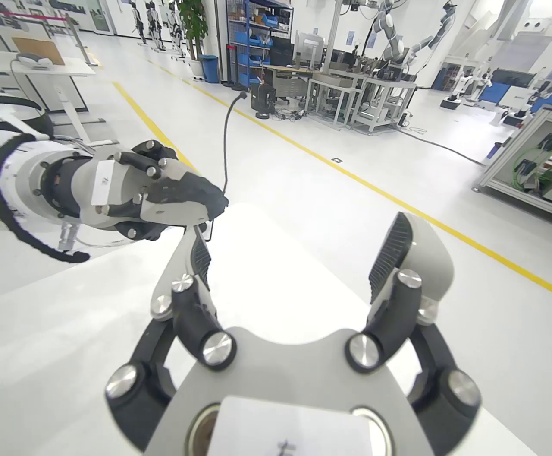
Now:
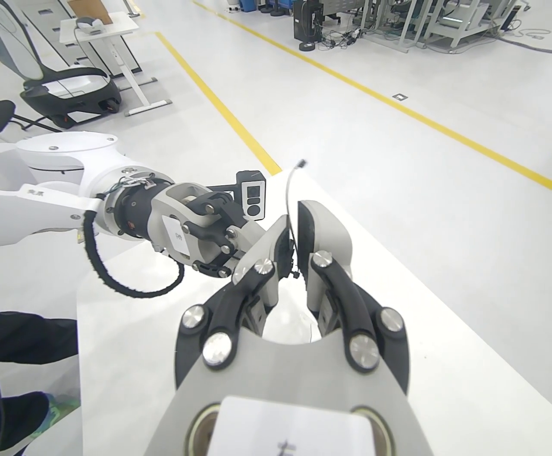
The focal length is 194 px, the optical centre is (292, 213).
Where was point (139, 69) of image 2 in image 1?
[85, 109]
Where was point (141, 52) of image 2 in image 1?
[92, 95]
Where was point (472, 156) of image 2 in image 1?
[392, 207]
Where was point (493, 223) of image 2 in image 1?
hidden
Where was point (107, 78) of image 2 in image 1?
[40, 111]
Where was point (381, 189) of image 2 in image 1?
[328, 232]
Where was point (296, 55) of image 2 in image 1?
[252, 121]
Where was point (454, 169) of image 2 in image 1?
[382, 216]
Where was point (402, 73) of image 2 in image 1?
[337, 144]
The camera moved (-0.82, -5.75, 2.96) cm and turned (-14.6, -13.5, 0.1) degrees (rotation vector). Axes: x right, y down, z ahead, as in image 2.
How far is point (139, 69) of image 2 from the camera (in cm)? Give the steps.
In image 1: (85, 109)
Lens distortion: small
Without the rotation = (85, 109) rotated by (14.6, 13.5, -0.1) degrees = (140, 66)
Disparity in y = 66 − 69 = -3 px, too small to triangulate
Depth ≈ 281.8 cm
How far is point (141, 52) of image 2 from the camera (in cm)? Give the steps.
In image 1: (92, 95)
Lens distortion: small
Without the rotation = (92, 95) rotated by (14.6, 13.5, -0.1) degrees = (143, 49)
Disparity in y = 49 − 52 = -3 px, too small to triangulate
Depth ≈ 318.9 cm
